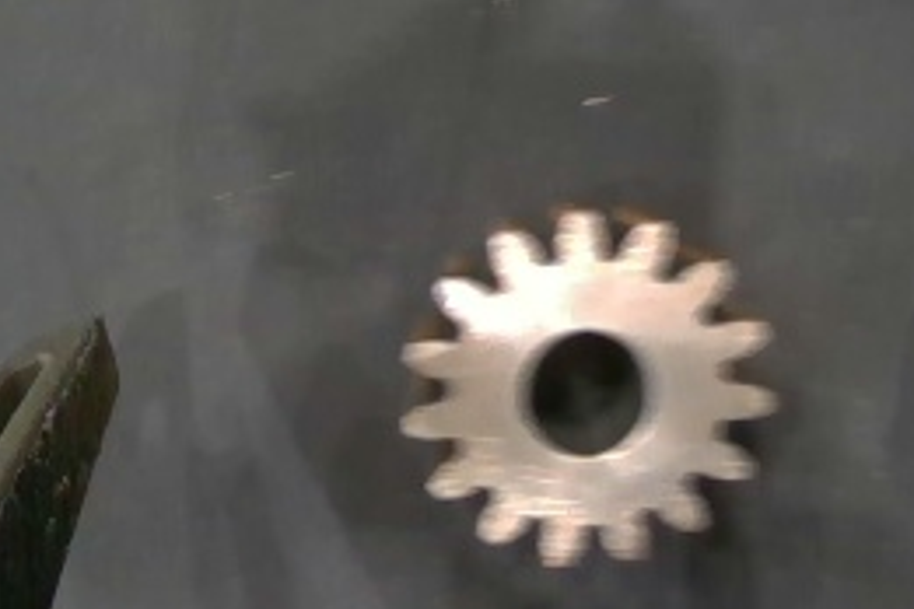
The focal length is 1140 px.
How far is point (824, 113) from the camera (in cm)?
15.0
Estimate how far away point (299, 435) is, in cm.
15.9
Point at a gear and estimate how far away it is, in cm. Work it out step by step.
Location: (590, 295)
Opposite edges: (588, 211), (588, 530)
Span in pixels = 530 - 211 = 319 px
Real span ~ 3.8 cm
Distance from the camera = focal length * real span / span in pixels = 1140 * 3.8 / 319 = 13.6 cm
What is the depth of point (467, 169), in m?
0.15
